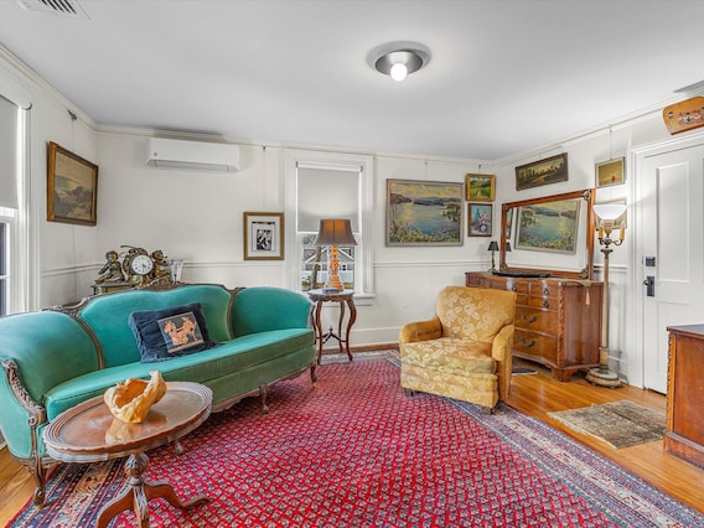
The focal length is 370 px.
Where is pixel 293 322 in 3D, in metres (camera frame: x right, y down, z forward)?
(-0.55, 0.55, 3.50)

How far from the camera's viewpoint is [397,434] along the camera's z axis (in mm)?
2492

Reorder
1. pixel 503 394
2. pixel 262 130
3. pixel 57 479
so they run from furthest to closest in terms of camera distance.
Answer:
1. pixel 262 130
2. pixel 503 394
3. pixel 57 479

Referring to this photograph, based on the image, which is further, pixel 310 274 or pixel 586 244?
pixel 310 274

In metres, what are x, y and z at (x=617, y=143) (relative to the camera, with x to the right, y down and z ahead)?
(2.63, -1.19, 3.57)

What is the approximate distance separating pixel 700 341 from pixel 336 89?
2981mm

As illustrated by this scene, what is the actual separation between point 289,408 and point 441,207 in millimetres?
3352

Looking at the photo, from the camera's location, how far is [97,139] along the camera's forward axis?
3933 mm

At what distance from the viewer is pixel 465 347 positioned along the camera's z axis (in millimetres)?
2998

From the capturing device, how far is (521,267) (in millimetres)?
4724

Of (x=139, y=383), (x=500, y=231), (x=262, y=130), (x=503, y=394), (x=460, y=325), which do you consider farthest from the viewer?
(x=500, y=231)

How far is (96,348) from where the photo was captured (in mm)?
2628

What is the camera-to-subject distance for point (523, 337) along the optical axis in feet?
13.0

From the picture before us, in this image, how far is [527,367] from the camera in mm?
3957

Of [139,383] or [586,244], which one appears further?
[586,244]

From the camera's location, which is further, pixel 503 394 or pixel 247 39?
pixel 503 394

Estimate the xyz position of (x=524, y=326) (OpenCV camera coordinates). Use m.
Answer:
(1.89, 0.68, 3.97)

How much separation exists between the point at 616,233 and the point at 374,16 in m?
3.18

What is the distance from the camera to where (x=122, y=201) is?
403 cm

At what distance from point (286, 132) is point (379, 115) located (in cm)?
111

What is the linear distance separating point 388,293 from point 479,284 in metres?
1.17

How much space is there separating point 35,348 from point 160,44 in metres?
1.95

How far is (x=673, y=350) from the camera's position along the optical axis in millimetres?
2251
